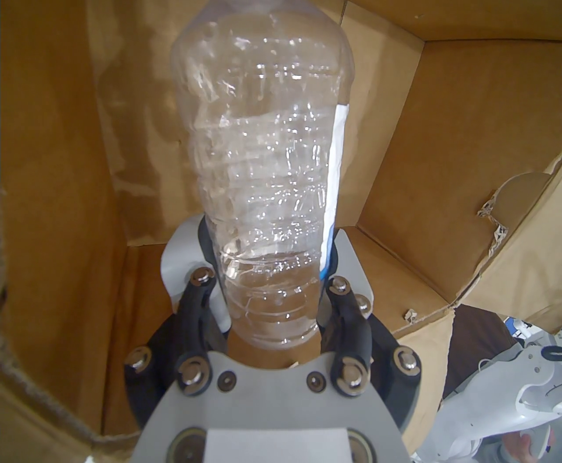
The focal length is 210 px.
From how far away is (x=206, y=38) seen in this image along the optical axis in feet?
0.20

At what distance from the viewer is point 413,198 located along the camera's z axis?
23.1 cm

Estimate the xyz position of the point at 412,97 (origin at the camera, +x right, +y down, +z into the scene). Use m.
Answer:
(0.153, -0.150, 0.220)

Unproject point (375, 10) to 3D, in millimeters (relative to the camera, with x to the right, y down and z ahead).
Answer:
(85, -186, 158)

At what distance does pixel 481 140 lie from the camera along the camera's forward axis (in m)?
0.17

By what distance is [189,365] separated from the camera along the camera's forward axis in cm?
6.0

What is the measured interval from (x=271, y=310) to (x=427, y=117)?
251mm

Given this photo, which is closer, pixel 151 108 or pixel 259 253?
pixel 259 253

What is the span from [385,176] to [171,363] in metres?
0.28

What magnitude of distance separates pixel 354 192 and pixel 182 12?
24.1cm

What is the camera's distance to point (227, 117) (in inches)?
2.75

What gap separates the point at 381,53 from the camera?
0.19 m

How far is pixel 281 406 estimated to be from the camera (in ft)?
0.17

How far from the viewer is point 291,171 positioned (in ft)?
0.26

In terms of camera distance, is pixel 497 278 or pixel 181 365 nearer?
pixel 181 365

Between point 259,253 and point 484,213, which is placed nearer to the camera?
point 259,253

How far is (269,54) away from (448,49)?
0.24 m
